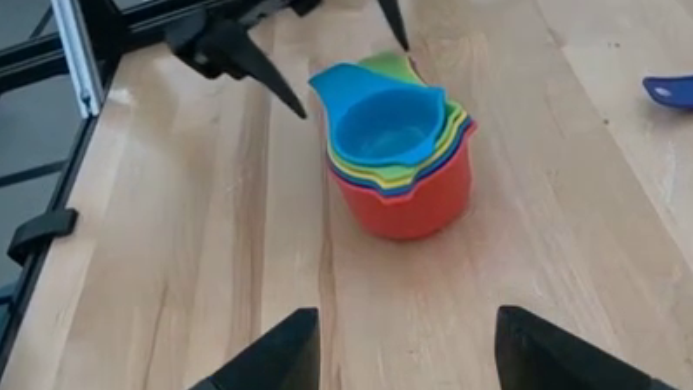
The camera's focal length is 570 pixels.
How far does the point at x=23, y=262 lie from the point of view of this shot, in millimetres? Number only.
451
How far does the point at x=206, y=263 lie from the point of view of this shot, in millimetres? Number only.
380
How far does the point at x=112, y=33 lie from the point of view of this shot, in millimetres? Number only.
624
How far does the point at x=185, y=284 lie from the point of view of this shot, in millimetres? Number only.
372
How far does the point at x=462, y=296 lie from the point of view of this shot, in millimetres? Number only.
305
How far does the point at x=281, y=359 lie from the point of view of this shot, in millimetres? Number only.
79
